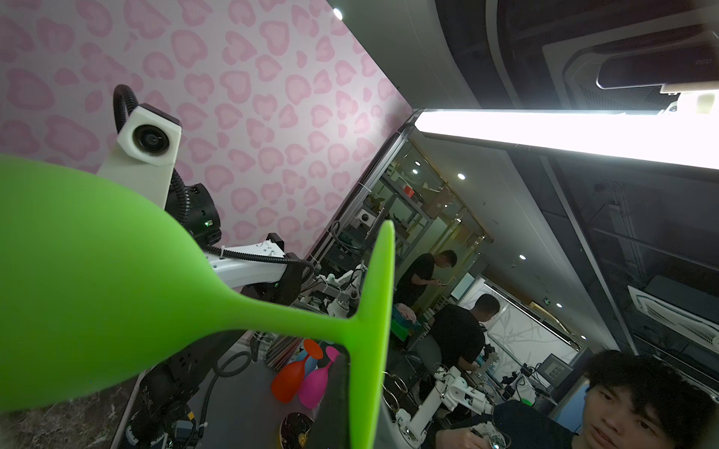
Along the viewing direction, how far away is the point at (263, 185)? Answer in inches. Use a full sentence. Measured from the camera, the point at (263, 185) is 29.3 inches away.
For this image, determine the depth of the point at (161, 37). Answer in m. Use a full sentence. In camera coordinates, the point at (161, 37) has a depth of 0.558 metres.
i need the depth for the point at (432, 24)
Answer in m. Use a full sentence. Measured from the camera, the point at (432, 24) is 2.018 metres away.
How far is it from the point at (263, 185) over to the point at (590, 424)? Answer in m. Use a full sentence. A string stretched from the point at (263, 185) to the point at (590, 424) would measure 1.003 metres.
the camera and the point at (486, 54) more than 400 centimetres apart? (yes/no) no
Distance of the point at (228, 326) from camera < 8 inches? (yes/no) yes
